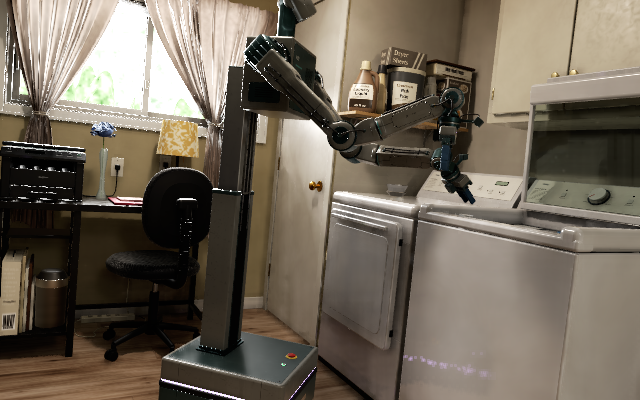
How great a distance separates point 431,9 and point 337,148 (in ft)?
5.81

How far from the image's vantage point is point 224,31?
10.202ft

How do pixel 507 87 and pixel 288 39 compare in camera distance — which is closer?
pixel 288 39

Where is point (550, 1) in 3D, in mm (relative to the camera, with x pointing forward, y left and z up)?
(2110, -997, 859)

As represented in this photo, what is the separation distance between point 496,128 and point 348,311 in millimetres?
1357

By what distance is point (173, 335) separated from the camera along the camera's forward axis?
9.252 ft

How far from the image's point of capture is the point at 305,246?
2.98 metres

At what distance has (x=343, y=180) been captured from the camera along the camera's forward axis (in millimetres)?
2761

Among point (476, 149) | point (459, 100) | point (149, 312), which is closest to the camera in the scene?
point (459, 100)

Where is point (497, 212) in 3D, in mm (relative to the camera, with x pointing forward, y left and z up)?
(2068, -753, -53)

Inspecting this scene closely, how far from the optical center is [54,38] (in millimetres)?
2707

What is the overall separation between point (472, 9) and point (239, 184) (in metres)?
1.97

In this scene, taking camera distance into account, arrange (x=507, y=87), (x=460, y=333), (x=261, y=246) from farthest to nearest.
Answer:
(x=261, y=246) → (x=507, y=87) → (x=460, y=333)

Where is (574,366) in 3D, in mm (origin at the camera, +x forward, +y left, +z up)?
(1400, -730, -478)

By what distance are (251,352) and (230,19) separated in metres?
2.14

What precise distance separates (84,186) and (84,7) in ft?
3.34

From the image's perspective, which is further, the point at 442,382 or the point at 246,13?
the point at 246,13

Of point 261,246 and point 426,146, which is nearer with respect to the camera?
point 426,146

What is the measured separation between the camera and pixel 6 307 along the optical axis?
226.4cm

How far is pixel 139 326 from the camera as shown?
2617mm

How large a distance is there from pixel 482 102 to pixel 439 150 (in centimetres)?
126.3

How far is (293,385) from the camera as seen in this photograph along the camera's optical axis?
1843 millimetres

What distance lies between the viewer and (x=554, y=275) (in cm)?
141.0
